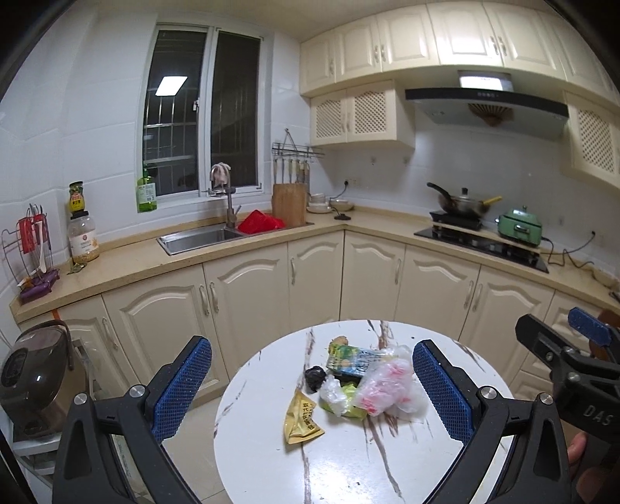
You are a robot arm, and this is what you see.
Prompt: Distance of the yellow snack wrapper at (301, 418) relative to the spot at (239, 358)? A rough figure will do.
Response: Roughly 103 cm in a straight line.

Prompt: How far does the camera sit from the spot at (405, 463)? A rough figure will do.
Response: The spot at (405, 463) sits about 24 cm away.

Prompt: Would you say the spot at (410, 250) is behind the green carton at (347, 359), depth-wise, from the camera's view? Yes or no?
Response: Yes

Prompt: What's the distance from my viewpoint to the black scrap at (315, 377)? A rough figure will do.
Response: Depth: 39 cm.

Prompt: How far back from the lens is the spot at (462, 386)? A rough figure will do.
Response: Looks like 7 cm.

